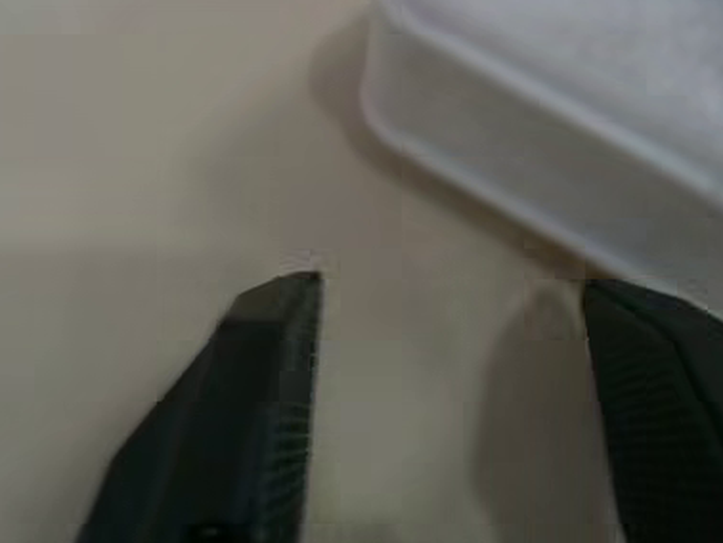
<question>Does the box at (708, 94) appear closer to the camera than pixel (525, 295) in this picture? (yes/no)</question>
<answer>Yes.</answer>
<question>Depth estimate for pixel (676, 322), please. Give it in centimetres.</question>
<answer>About 8.1 centimetres.</answer>
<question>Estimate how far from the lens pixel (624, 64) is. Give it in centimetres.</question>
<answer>About 9.6 centimetres.</answer>
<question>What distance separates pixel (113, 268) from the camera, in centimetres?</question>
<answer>About 11.3 centimetres.</answer>
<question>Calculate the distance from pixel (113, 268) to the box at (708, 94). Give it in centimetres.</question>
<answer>About 8.5 centimetres.</answer>
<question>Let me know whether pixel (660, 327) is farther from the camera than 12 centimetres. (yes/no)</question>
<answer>No.</answer>
